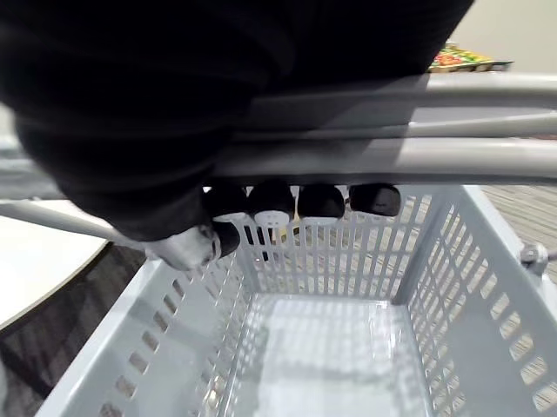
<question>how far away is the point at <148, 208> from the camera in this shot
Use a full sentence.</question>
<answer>The distance from the camera to the point at <148, 208> is 6cm.</answer>
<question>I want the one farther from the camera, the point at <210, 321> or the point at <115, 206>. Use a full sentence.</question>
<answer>As for the point at <210, 321> and the point at <115, 206>, the farther away is the point at <210, 321>.</answer>
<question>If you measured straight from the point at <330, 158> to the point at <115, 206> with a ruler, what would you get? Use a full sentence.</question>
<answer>The actual distance between the point at <330, 158> and the point at <115, 206> is close to 6cm.</answer>
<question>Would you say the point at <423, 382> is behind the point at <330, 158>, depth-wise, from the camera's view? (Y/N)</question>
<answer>Y</answer>
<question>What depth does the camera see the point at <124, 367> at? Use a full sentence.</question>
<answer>Seen from the camera, the point at <124, 367> lies at a depth of 16cm.</answer>
